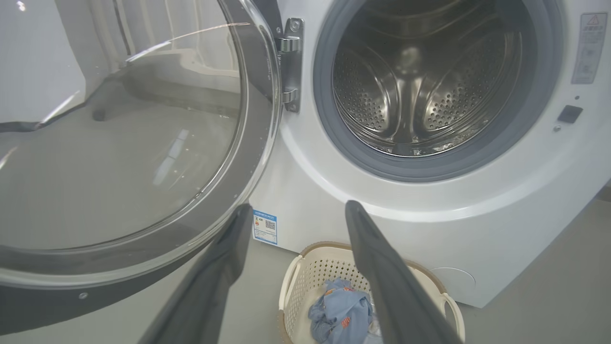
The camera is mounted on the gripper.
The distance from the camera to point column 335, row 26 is 32.3 cm.
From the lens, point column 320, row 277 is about 52.2 cm away.
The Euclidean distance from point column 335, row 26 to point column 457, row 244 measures 42.9 cm.
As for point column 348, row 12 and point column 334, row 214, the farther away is point column 334, row 214.
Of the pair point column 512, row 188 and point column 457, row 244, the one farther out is point column 457, row 244.
